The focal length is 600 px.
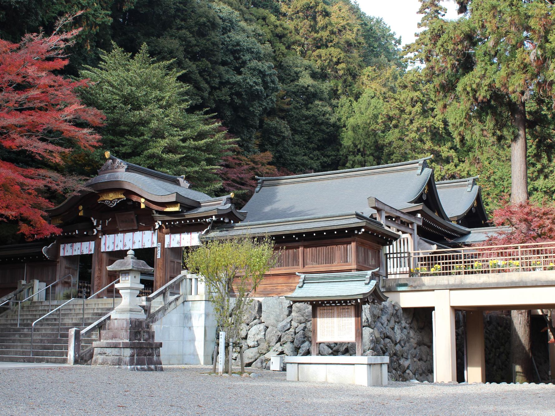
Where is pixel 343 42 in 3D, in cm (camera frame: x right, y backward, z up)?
(544, -4921, 1370)

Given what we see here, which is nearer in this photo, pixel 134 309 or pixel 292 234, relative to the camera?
pixel 134 309

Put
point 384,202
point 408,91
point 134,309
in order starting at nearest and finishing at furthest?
point 134,309 → point 384,202 → point 408,91

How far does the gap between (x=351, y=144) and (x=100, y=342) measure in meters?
30.0

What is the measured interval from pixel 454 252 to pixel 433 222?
2228mm

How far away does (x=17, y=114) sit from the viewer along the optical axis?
60.6ft

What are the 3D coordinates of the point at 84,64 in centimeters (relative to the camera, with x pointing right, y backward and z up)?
(-941, -2910, 698)

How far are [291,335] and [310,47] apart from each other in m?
35.9

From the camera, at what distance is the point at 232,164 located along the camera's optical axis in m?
32.4

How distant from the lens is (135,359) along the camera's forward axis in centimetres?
1357

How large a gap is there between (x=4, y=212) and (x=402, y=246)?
42.4 feet

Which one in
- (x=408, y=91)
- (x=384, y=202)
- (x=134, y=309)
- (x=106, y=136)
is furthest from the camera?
(x=408, y=91)

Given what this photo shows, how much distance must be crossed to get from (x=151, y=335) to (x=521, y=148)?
16337mm

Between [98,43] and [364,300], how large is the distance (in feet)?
85.6

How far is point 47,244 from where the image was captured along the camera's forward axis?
69.2ft

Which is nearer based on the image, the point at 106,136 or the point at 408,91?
the point at 106,136

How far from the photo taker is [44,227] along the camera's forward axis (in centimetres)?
1959

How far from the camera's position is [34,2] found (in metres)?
26.2

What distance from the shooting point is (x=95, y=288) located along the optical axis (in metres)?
19.9

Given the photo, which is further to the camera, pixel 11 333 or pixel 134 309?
pixel 11 333

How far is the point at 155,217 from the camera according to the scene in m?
19.0

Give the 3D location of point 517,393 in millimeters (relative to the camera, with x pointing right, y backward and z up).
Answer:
(5034, -12493, -3898)

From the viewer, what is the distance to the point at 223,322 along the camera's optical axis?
45.7 ft
